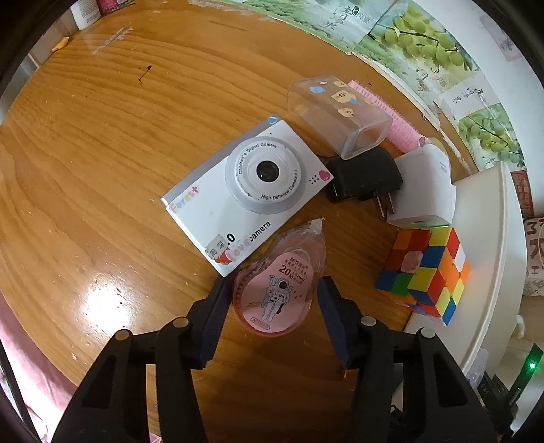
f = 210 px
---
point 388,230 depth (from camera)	6.1 inches
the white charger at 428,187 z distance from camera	4.3 inches
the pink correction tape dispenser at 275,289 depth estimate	4.2 inches
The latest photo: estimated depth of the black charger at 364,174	4.9 inches
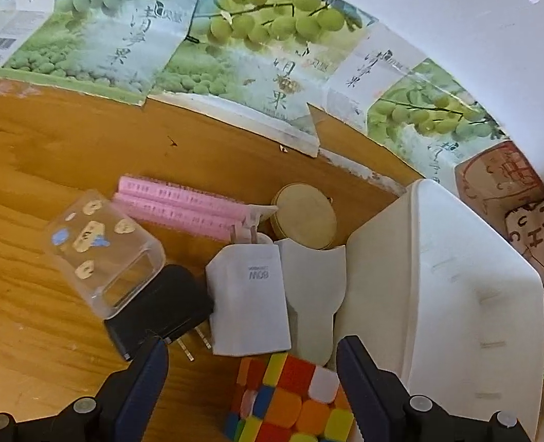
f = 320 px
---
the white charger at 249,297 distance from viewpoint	5.8 inches
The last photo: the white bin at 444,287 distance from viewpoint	11.5 inches
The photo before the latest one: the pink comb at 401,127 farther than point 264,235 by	1.2 inches
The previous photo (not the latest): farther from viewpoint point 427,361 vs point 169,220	Point 169,220
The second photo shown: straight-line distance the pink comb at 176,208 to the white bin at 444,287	10.7 inches
